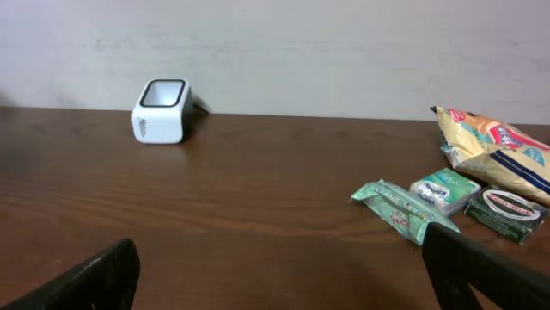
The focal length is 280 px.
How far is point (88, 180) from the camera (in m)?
0.409
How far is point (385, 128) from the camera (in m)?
0.554
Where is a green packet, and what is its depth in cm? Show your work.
Position in the image: (394, 203)
Edges: (396, 228), (416, 196)
Apparent size = sqrt((416 - 396)**2 + (228 - 196)**2) = 38 px
Real size ~ 4.3 cm
Distance = focal length * real size / apparent size = 280 * 4.3 / 38 = 31.7 cm
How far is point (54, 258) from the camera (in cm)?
29.0
